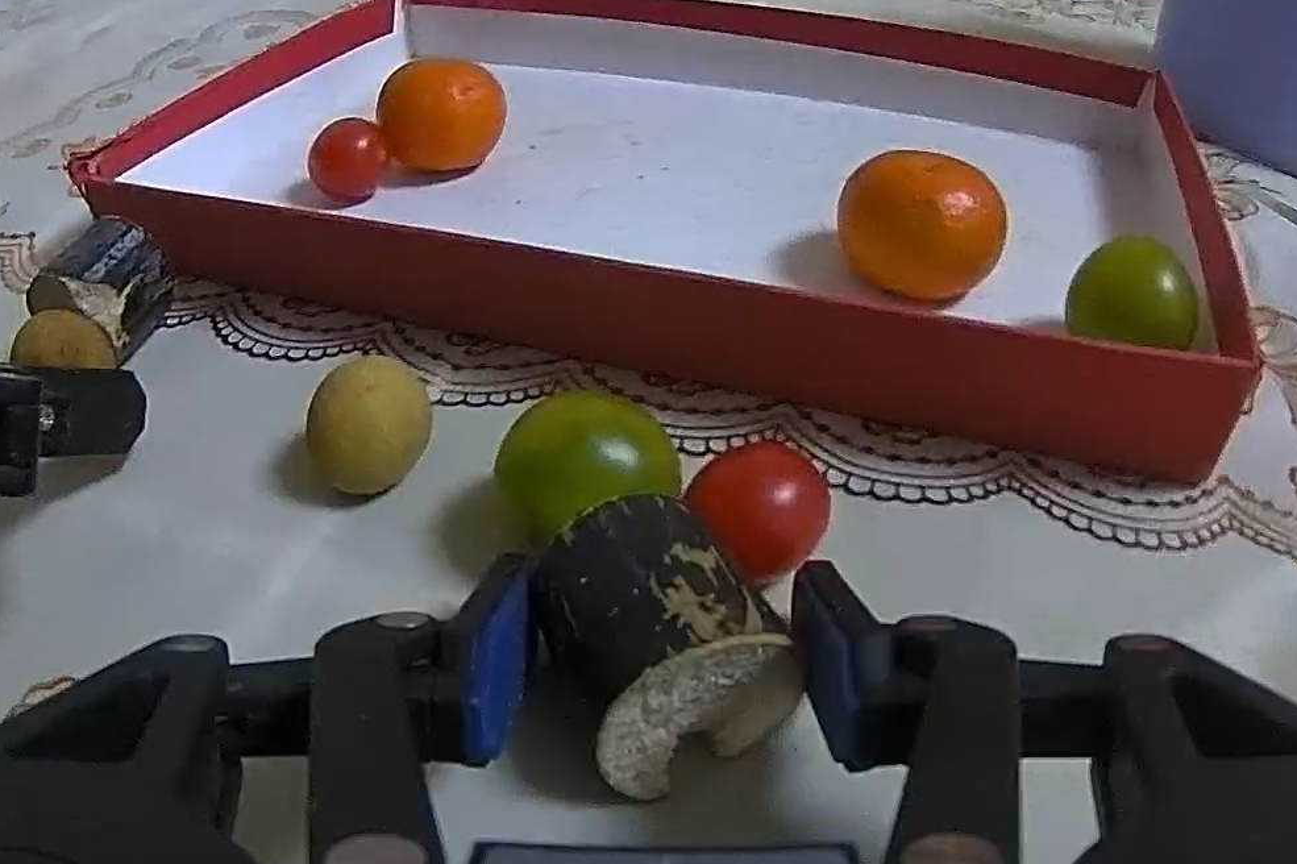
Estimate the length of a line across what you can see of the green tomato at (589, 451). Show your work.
Physical size ≈ 3.2 cm
Endpoints: (497, 488), (660, 424)
Apparent size = √((660 - 497)² + (488 - 424)²) = 175 px
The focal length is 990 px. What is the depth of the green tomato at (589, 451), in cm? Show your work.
Distance from the camera = focal length · physical size / apparent size = 990 · 3.2 / 175 = 18.1 cm
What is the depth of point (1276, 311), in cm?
25.6
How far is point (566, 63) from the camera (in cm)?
39.8
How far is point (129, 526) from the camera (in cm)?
18.7
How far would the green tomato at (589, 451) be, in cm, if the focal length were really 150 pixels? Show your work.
Distance from the camera = focal length · physical size / apparent size = 150 · 3.2 / 175 = 2.7 cm
